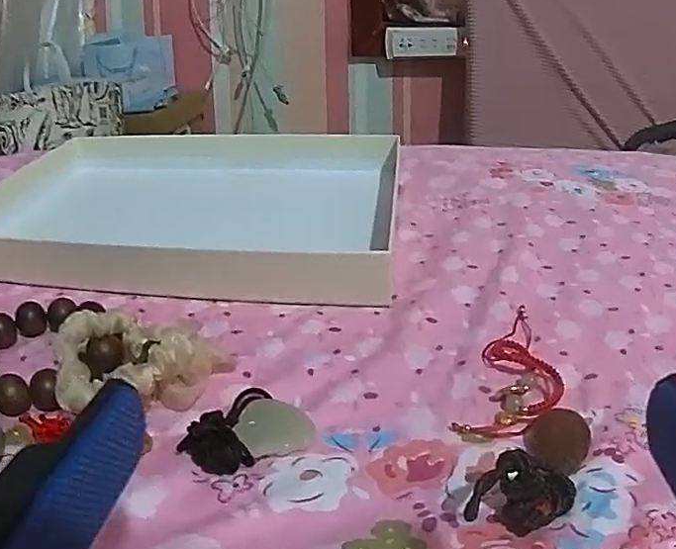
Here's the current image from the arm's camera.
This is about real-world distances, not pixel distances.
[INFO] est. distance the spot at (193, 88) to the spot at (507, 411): 114.7 centimeters.
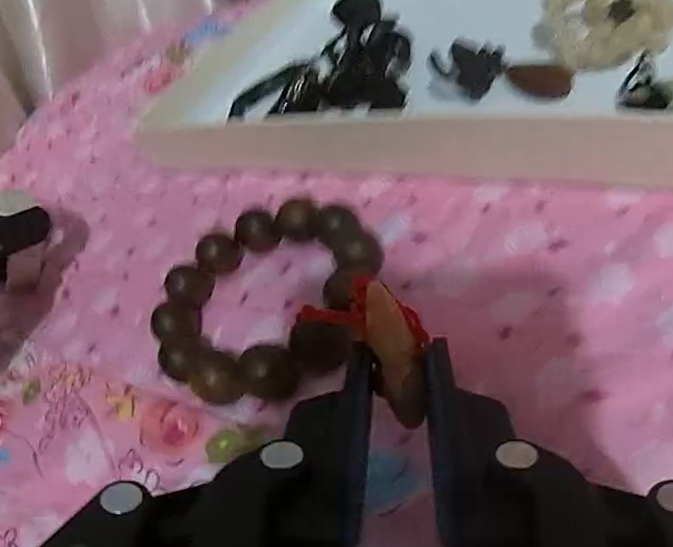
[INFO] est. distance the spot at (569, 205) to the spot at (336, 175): 10.8 centimeters.
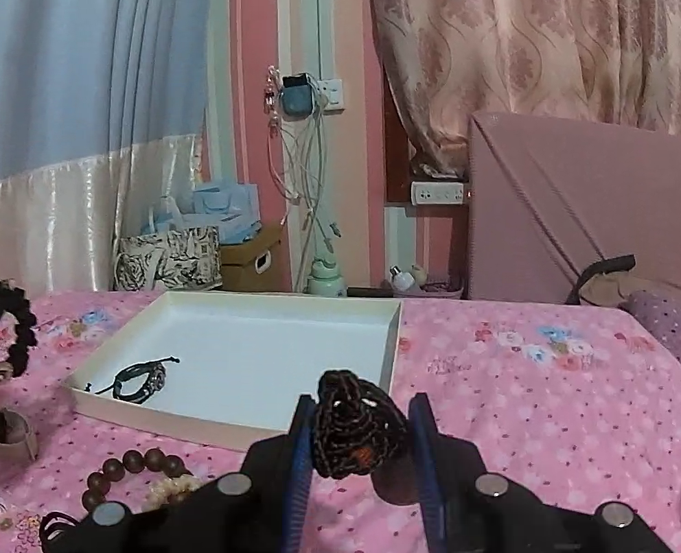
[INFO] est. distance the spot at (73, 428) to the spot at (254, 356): 22.0 centimeters.
